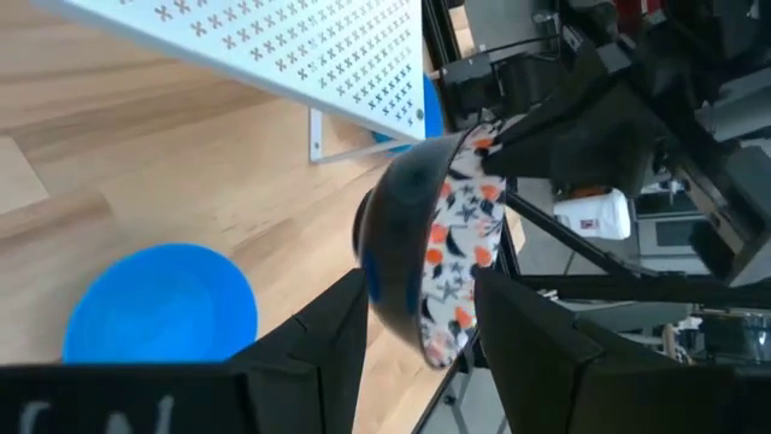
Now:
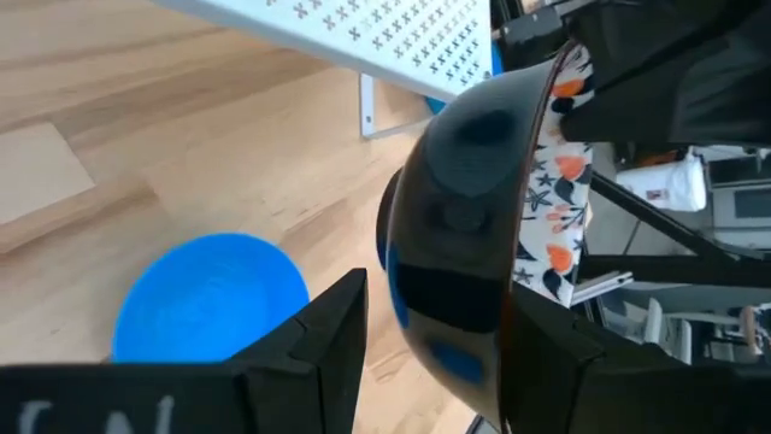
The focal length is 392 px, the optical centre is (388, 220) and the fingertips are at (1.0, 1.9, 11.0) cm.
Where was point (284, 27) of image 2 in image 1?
[243, 67]
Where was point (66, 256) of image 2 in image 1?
[15, 263]
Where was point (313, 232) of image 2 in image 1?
[262, 247]
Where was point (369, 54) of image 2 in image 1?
[316, 92]
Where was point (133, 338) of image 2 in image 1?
[82, 341]
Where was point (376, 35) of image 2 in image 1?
[321, 76]
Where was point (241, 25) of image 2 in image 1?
[203, 64]
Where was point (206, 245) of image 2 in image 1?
[158, 255]
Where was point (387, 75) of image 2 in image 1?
[332, 110]
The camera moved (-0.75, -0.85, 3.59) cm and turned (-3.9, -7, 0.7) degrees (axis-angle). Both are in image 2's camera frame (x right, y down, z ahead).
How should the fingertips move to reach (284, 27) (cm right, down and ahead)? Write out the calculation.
Same point in image 1: (243, 67)
Lens distortion: small, but the shift is too small to rely on once the turn is undone
Depth ≈ 17.4 cm
Right of the camera ≈ -4.7 cm
Down from the camera ≈ -8.7 cm
From the fingertips = (right, down, depth) − fingertips = (-4.7, -8.7, 17.4) − (1.0, 1.9, 11.0) = (-5.7, -10.6, 6.4) cm
If I closed now, would that point be between the fingertips? no
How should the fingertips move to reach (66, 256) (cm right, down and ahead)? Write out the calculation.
Same point in image 1: (15, 263)
Lens distortion: small
With the camera's turn undone = (15, 263) rotated by (3.9, 7, -0.7) degrees = (99, 237)
Disparity in x = 99 − 66 = 33 px
Pixels from centre = 99 − 388 = -289 px
Depth = (focal length × move right − pixels from centre × move ahead) ÷ disparity = (392 × (-0.75) − (-289) × 3.59) ÷ 33 = (-294 − (-1037.51)) ÷ 33 = 743.51 ÷ 33 = 22.5 cm
Right of the camera ≈ -18.7 cm
Down from the camera ≈ 2.1 cm
From the fingertips = (right, down, depth) − fingertips = (-18.7, 2.1, 22.5) − (1.0, 1.9, 11.0) = (-19.7, 0.2, 11.5) cm
If I closed now, would that point be between the fingertips? no
